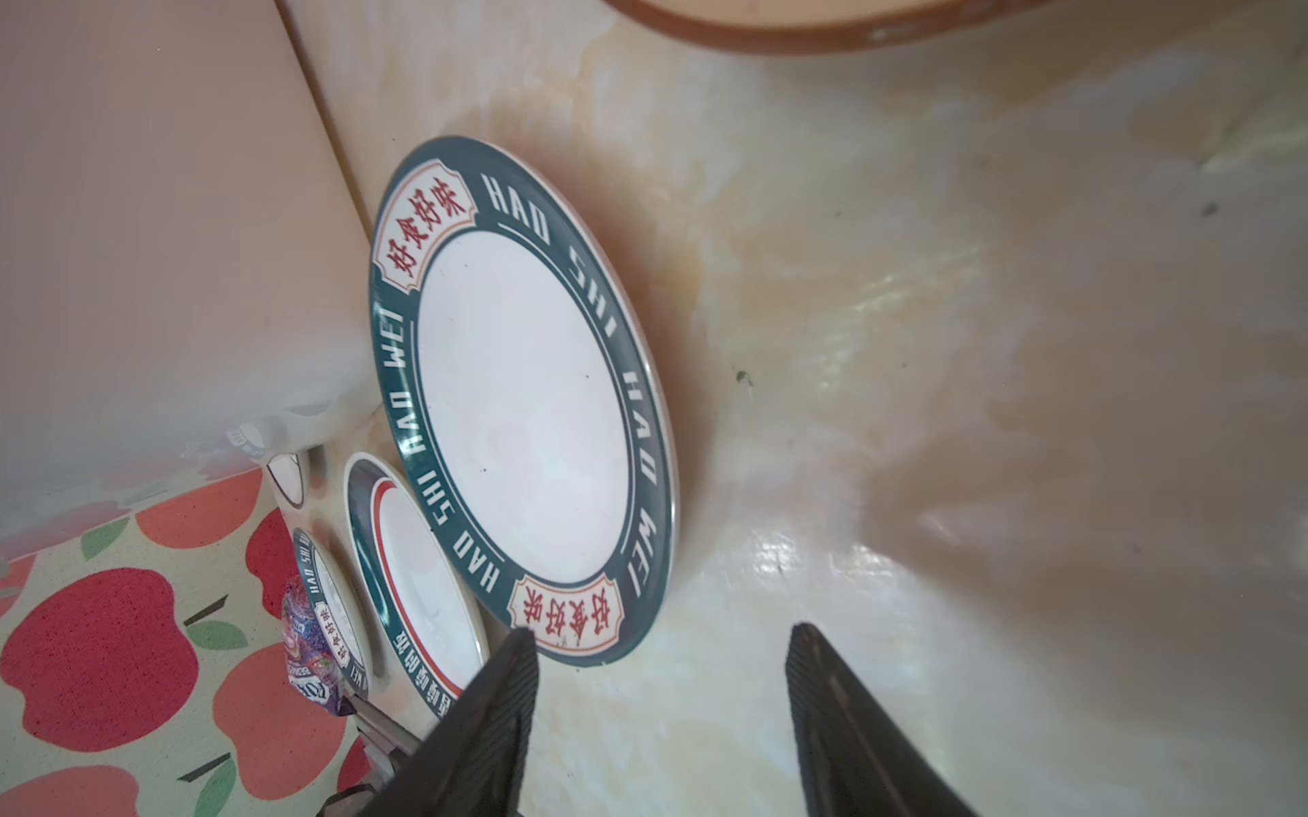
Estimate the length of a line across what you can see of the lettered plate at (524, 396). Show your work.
True size ≈ 17.0 cm
Opposite edges: (439, 138), (608, 662)
Apparent size = √((608 - 439)² + (662 - 138)²) = 551 px
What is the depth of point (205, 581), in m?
0.610
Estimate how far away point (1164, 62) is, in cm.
6.3
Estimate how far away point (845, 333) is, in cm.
9.9
